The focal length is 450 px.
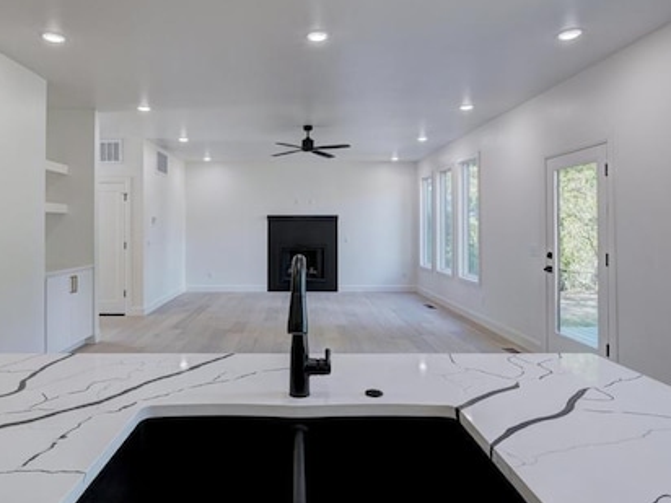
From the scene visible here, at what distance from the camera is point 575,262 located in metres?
4.18

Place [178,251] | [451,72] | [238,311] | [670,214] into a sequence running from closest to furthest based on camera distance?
[670,214] → [451,72] → [238,311] → [178,251]

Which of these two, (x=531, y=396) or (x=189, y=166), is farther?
(x=189, y=166)

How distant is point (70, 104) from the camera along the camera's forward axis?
4.49 meters

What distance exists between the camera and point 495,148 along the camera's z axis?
5573mm

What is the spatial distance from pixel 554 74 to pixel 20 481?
14.5 feet

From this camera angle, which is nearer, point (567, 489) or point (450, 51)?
point (567, 489)

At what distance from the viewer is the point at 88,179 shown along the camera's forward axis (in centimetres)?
462

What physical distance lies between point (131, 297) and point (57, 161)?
7.73ft

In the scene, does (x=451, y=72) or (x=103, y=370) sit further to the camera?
(x=451, y=72)

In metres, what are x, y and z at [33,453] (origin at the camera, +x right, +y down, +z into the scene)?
(-0.53, 0.35, 0.76)

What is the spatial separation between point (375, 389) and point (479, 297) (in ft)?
17.7

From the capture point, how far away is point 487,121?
225 inches

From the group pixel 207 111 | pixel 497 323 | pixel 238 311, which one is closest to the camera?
pixel 207 111

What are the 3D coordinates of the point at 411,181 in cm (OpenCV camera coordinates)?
(145, -140, 899)

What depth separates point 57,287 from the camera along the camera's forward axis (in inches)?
158

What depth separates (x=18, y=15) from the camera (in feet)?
8.21

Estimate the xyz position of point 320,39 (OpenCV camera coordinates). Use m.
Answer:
(-0.11, -1.45, 3.00)

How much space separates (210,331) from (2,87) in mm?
3496

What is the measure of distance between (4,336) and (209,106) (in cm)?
285

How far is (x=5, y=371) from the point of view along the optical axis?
3.87 feet

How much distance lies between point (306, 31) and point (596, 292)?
10.1 feet

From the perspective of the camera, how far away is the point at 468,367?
1366 mm
